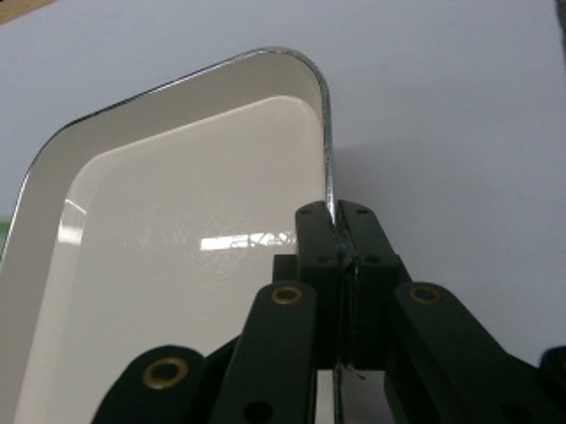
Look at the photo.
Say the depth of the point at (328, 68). 19.0 cm
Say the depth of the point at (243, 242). 13.8 cm
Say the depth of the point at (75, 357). 16.2 cm
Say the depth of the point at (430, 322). 6.2 cm
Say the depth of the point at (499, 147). 13.8 cm
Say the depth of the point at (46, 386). 16.4 cm
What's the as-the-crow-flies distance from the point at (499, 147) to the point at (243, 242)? 10.0 cm
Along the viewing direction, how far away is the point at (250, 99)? 16.2 cm
